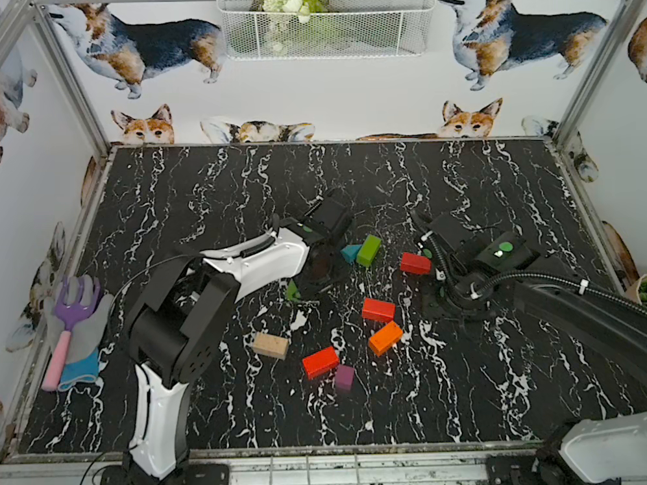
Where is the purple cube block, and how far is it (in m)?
(346, 374), 0.862 m
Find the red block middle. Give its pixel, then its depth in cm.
(374, 310), 92.3 cm
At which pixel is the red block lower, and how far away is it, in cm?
(317, 364), 85.6 cm
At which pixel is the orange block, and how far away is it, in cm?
(387, 338), 88.8 cm
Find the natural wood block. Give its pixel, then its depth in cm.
(273, 346), 87.7 cm
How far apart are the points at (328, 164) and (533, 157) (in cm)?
51.4
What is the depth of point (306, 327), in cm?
92.9
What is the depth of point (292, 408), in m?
0.835
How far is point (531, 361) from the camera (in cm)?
88.5
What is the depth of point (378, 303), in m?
0.961
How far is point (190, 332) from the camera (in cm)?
51.2
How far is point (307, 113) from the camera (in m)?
1.237
